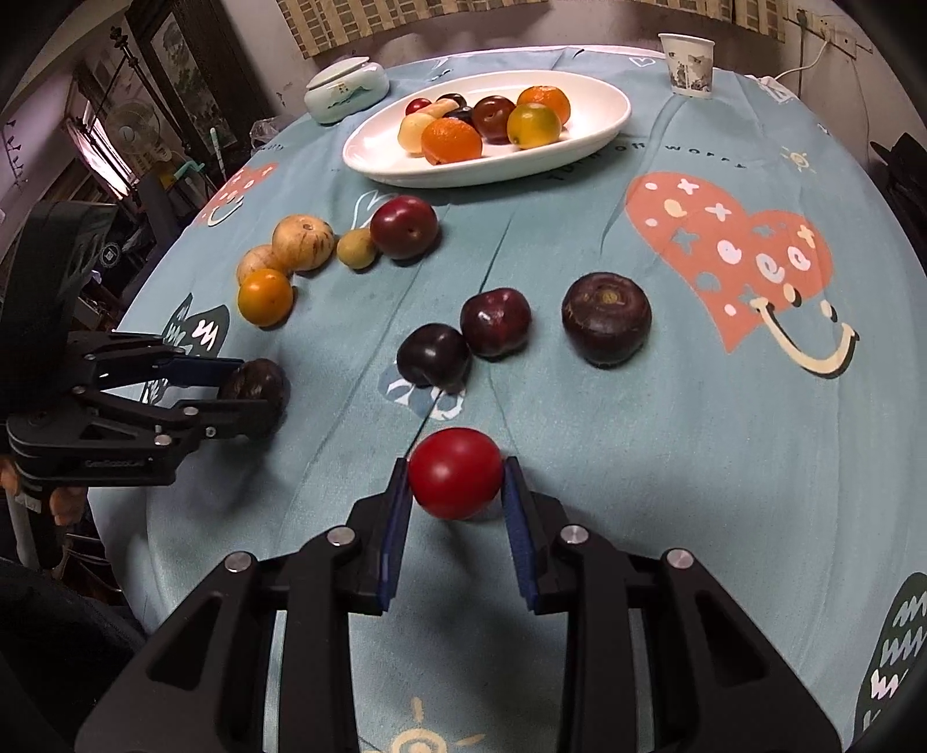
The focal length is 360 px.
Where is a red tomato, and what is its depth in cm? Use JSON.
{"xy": [455, 469], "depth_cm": 10.4}
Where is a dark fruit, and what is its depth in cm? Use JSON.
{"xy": [606, 312], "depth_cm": 13.6}
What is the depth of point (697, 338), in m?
0.138
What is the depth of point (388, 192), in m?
0.248
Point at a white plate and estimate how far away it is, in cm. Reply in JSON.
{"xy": [600, 108], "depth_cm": 22.9}
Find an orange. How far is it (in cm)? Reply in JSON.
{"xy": [265, 293], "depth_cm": 19.5}
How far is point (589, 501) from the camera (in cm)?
12.2
